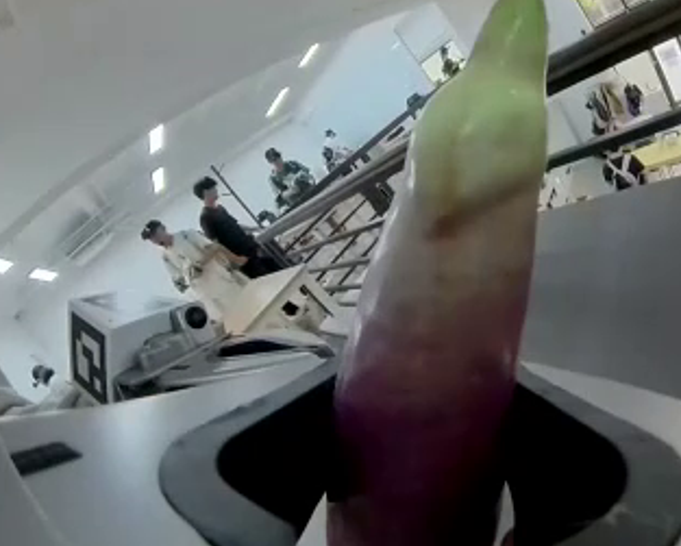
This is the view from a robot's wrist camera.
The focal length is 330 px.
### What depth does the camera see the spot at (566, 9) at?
420.0 cm

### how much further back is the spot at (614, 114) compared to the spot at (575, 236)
433.7 cm

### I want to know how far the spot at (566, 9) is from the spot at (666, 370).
783.2 cm

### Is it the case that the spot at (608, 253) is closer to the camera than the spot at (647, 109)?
Yep

